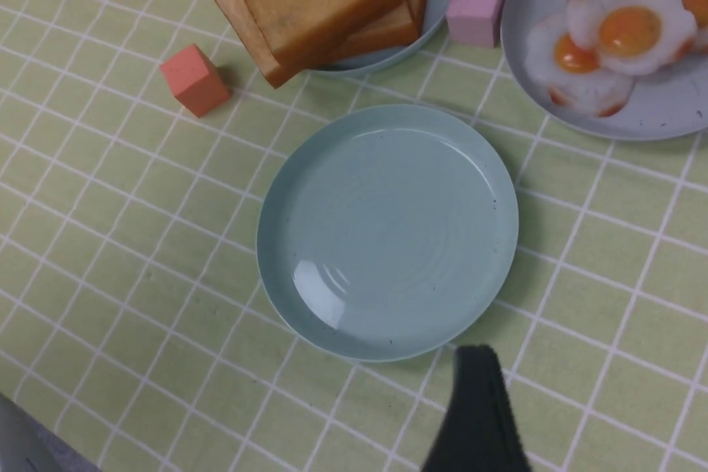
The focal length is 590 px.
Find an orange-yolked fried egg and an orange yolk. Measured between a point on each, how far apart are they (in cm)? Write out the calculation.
Orange-yolked fried egg: at (589, 89), depth ≈ 41.0 cm
Orange yolk: at (630, 28), depth ≈ 39.9 cm
Offset across the image ≈ 4.5 cm
Depth offset = 41.0 − 39.9 = 1.1 cm
Straight-line distance = √(offset across the image² + depth offset²) = √(4.5² + 1.1²) = 4.6 cm
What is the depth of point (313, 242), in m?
0.437
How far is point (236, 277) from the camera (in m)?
0.448
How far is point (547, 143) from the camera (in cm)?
41.5
